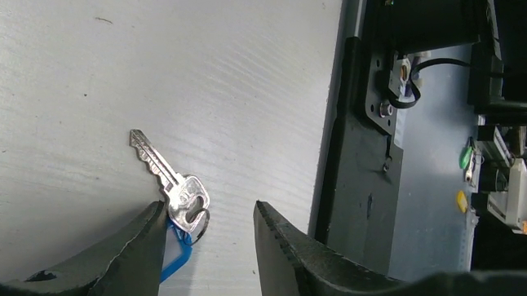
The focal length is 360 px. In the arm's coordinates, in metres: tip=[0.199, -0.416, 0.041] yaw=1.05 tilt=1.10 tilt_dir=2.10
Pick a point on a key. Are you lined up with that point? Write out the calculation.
Key: pixel (183, 191)
Spot straight below the gripper: (188, 207)
Error right in the image ≈ -0.003 m
Error up in the image ≈ 0.007 m
Image right, in the arm's axes = (cos(yaw), sin(yaw)) = (cos(1.05), sin(1.05)) = (0.498, 0.867)
Image up, in the arm's axes = (-sin(yaw), cos(yaw)) = (-0.867, 0.498)
Move = error right × image right + error up × image up = -0.003 × (0.498, 0.867) + 0.007 × (-0.867, 0.498) = (-0.008, 0.001) m
Goal = tip + move = (0.199, -0.416) + (-0.008, 0.001) = (0.191, -0.415) m
Length of the move = √((-0.008)² + 0.001²) = 0.008 m
Lined up (within 0.02 m)? 0.008 < 0.02, so yes
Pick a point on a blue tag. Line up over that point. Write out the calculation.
Blue tag: pixel (179, 240)
Spot straight below the gripper: (188, 207)
Error right in the image ≈ -0.004 m
Error up in the image ≈ -0.015 m
Image right, in the arm's axes = (cos(yaw), sin(yaw)) = (cos(1.05), sin(1.05)) = (0.498, 0.867)
Image up, in the arm's axes = (-sin(yaw), cos(yaw)) = (-0.867, 0.498)
Move = error right × image right + error up × image up = -0.004 × (0.498, 0.867) + (-0.015) × (-0.867, 0.498) = (0.011, -0.011) m
Goal = tip + move = (0.199, -0.416) + (0.011, -0.011) = (0.210, -0.427) m
Length of the move = √(0.011² + (-0.011)²) = 0.016 m
Lined up before moving (within 0.02 m)? 0.016 < 0.02, so yes
